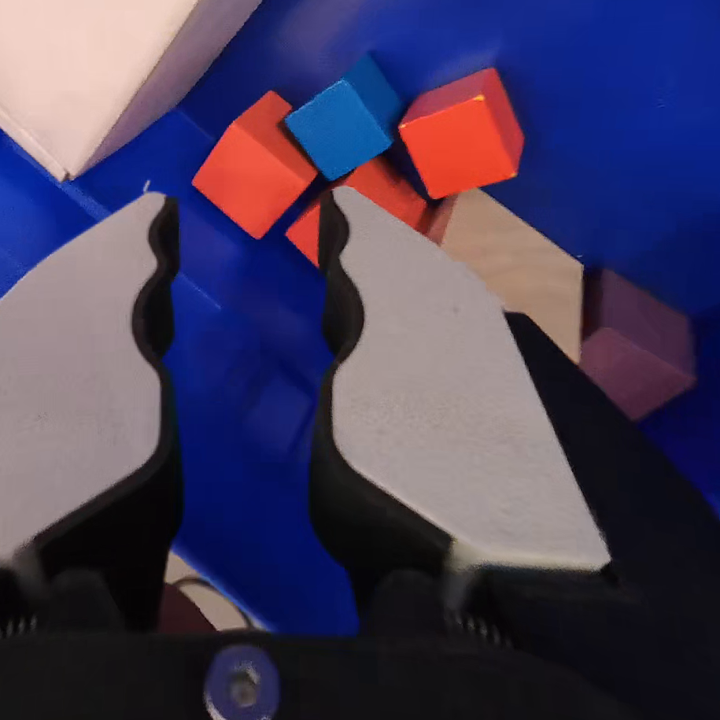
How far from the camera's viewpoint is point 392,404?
0.269 feet

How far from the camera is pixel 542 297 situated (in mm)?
157

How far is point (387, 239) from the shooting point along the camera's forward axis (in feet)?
0.358

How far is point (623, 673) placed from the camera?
0.210ft

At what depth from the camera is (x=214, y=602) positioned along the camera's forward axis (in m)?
0.425

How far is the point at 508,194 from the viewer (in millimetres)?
169

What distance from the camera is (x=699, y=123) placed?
147mm

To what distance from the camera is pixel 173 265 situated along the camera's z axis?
0.118 meters

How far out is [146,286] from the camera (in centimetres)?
9.3
